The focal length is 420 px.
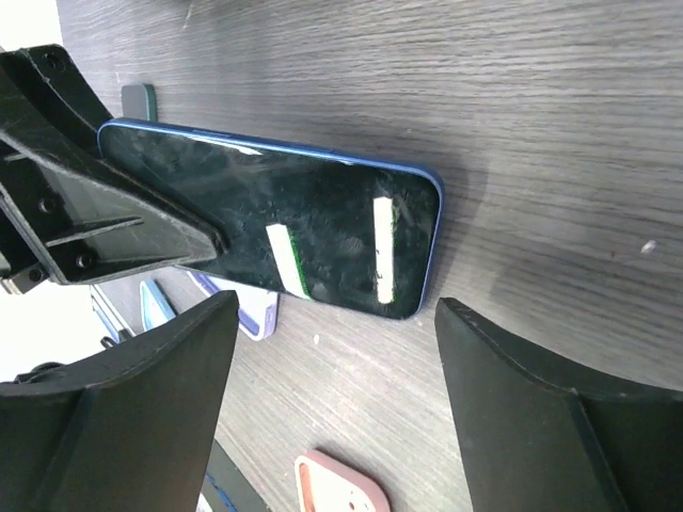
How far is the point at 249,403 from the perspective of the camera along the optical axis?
336mm

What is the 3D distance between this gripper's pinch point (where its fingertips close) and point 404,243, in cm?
3.5

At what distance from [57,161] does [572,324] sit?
0.664 feet

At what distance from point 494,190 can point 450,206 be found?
0.019m

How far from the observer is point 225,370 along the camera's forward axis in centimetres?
13.4

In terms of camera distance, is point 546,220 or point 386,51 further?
point 386,51

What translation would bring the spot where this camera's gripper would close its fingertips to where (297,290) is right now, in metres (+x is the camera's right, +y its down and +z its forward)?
(-0.018, -0.002, 0.040)

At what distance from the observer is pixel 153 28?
0.339 metres

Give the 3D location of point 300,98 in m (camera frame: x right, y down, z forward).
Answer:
(-0.022, -0.081, 0.215)

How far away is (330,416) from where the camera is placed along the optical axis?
250 millimetres

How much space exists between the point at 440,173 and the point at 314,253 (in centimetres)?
6.0

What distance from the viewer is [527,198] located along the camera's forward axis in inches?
5.42

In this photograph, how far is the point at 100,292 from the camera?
2.341ft

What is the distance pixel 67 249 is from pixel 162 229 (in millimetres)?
50

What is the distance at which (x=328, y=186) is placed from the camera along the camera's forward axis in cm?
15.5

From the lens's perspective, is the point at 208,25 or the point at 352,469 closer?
the point at 352,469

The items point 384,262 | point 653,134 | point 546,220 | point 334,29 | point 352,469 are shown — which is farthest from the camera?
point 352,469

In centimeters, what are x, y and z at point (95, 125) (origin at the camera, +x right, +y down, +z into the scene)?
(-11.4, -6.0, 19.0)

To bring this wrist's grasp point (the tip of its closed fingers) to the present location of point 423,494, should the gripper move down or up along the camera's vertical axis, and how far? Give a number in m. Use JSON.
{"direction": "down", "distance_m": 0.098}

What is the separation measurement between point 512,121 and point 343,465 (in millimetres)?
208

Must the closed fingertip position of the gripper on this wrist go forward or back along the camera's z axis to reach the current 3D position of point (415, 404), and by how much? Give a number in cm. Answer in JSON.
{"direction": "forward", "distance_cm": 4.5}

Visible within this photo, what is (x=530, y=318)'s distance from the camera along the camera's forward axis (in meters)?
0.144

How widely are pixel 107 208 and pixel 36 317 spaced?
719 millimetres

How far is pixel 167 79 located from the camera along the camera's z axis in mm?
337

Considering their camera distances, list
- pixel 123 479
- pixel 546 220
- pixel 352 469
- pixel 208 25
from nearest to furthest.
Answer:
1. pixel 123 479
2. pixel 546 220
3. pixel 352 469
4. pixel 208 25

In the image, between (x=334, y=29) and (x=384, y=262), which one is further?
(x=334, y=29)

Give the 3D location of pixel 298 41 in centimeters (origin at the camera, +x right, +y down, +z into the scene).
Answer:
(-2.2, -10.8, 20.8)
